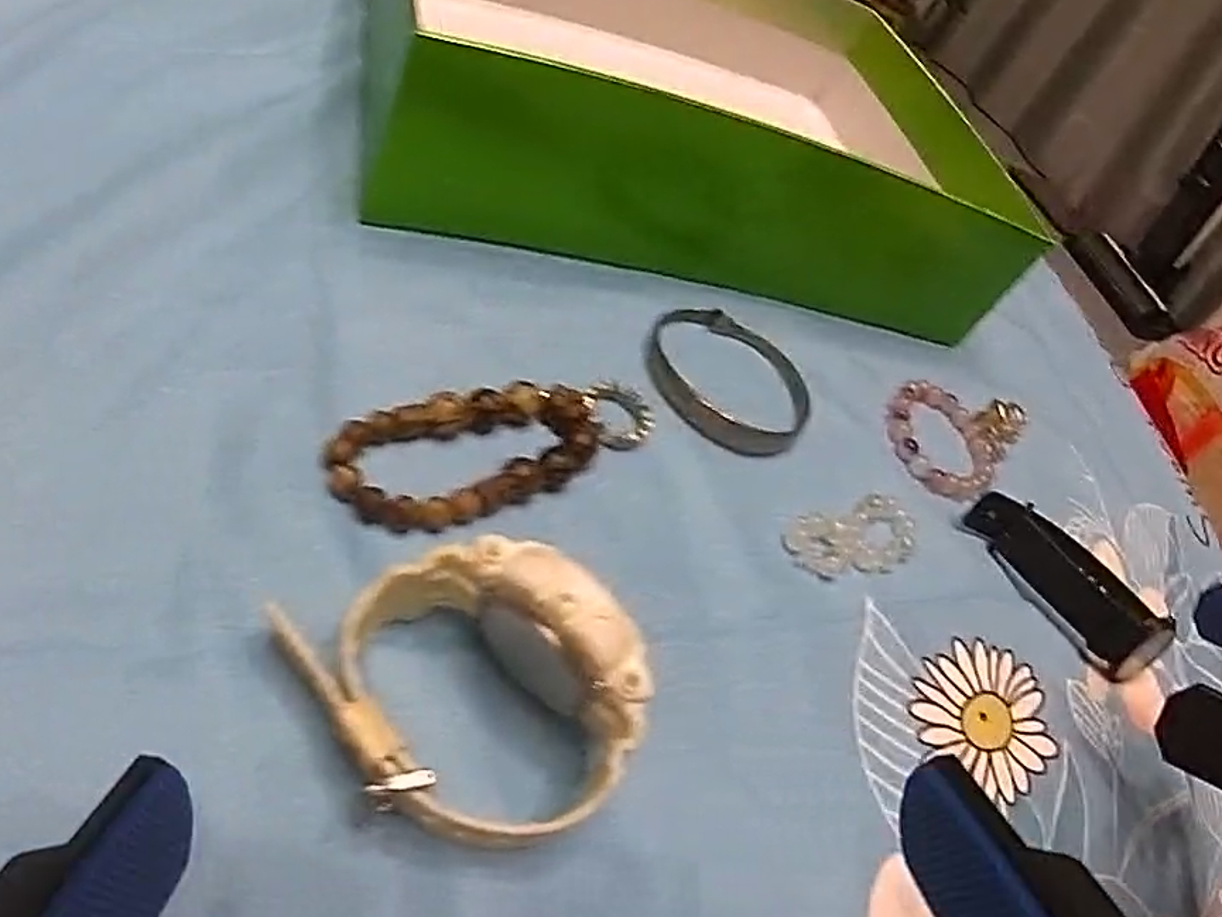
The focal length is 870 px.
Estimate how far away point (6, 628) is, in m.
0.159
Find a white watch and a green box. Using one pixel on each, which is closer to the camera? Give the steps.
White watch: pixel (554, 628), depth ≈ 16.8 cm
Green box: pixel (585, 79), depth ≈ 23.2 cm
Depths: 16.8 < 23.2
Answer: white watch
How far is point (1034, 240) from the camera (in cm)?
30.8
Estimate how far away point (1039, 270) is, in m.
0.479
